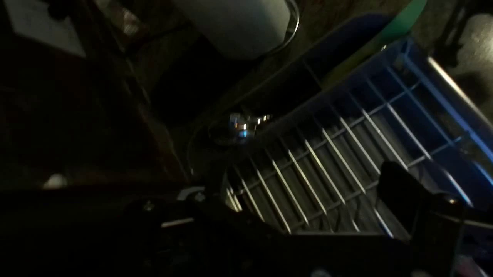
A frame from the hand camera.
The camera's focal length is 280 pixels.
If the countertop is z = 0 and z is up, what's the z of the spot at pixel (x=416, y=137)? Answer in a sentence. Measured up from the countertop, the spot at pixel (x=416, y=137) is at 2.2 cm.
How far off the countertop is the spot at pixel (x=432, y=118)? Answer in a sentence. Measured up from the countertop, the spot at pixel (x=432, y=118) is at 3.0 cm.
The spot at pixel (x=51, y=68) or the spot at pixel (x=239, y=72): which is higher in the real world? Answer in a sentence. The one that's higher is the spot at pixel (x=51, y=68).
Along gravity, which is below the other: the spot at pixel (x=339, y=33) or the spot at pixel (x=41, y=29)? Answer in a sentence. The one that's lower is the spot at pixel (x=339, y=33).
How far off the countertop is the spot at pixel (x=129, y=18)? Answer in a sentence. The spot at pixel (x=129, y=18) is 6.8 cm above the countertop.
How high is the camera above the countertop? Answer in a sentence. The lens's height over the countertop is 45.6 cm.
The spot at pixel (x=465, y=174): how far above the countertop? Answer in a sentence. Relative to the countertop, the height of the spot at pixel (x=465, y=174) is 2.0 cm.
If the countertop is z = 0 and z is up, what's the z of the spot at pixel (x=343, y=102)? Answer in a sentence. The spot at pixel (x=343, y=102) is 2.8 cm above the countertop.
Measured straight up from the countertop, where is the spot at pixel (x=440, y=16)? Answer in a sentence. Relative to the countertop, the height of the spot at pixel (x=440, y=16) is 0.0 cm.
